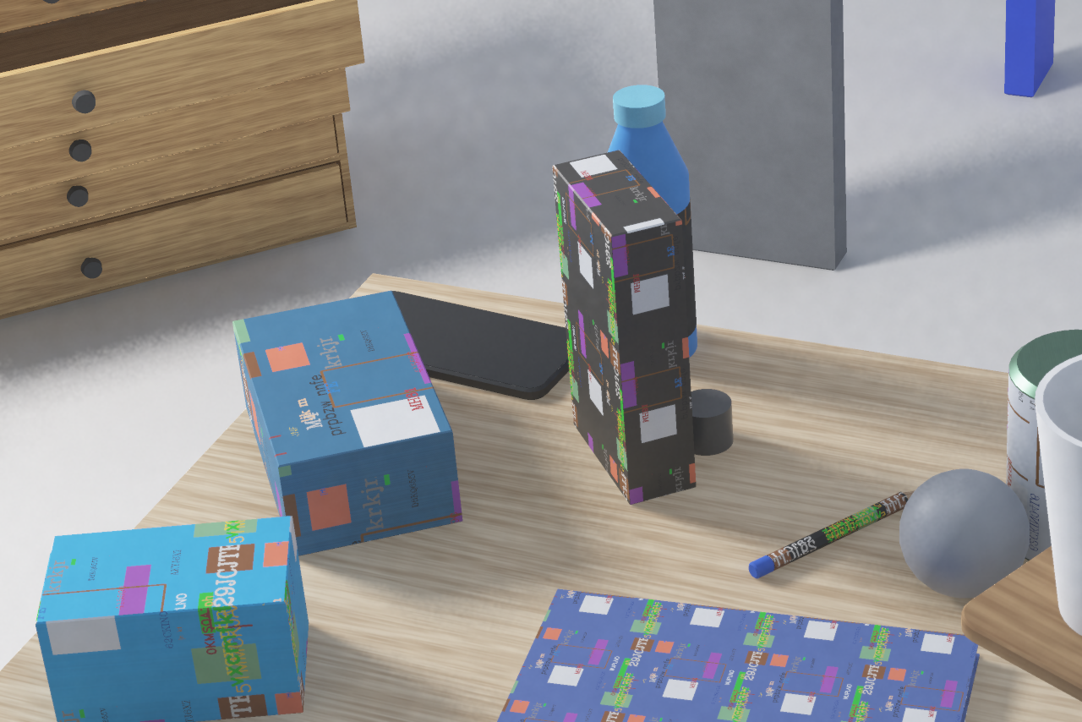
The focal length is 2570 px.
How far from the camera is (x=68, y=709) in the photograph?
129.2cm

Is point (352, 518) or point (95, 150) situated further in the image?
point (95, 150)

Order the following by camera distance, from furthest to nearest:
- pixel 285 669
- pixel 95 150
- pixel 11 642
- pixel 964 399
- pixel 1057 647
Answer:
pixel 95 150
pixel 11 642
pixel 964 399
pixel 285 669
pixel 1057 647

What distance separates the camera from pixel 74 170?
3.169 metres

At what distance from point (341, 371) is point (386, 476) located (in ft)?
0.281

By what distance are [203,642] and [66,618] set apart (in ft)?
0.223

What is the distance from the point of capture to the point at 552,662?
129.9cm

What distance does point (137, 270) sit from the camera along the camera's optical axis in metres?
3.370

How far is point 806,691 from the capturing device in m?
1.265

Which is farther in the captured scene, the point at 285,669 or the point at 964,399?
the point at 964,399

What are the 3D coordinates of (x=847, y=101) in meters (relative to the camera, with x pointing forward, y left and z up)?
(3.689, -0.439, 0.371)

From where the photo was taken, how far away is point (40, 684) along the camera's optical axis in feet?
4.382

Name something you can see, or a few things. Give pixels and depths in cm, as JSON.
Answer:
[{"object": "box", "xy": [175, 623], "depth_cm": 126.6}, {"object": "pencil", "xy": [828, 534], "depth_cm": 138.2}]

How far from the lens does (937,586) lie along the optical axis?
1.317m

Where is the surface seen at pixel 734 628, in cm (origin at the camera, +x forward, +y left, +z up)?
(131.1, -9.9, -13.6)

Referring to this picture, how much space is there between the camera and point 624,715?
1.260 metres

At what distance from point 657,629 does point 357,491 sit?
0.633 ft

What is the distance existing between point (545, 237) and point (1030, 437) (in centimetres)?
212.4
